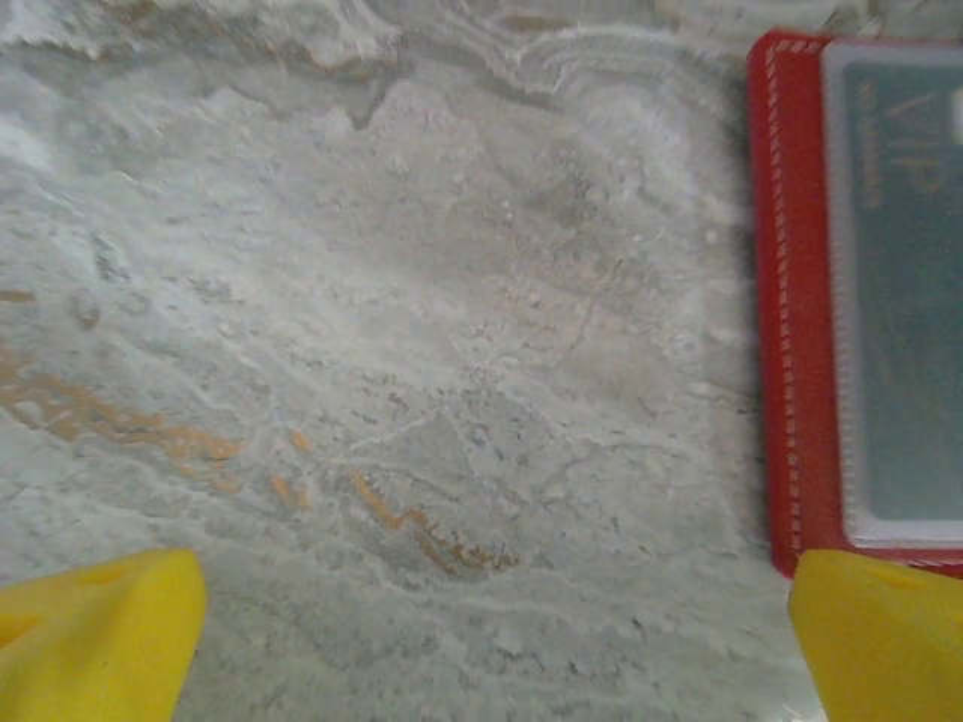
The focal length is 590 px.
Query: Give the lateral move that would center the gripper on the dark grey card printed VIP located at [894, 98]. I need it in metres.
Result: right: 0.075 metres
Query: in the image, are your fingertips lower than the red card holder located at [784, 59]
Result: yes
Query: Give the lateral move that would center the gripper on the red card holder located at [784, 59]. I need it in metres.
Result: right: 0.055 metres
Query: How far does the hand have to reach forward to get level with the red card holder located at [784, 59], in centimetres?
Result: 5.8 centimetres
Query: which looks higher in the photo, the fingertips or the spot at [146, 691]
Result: the fingertips
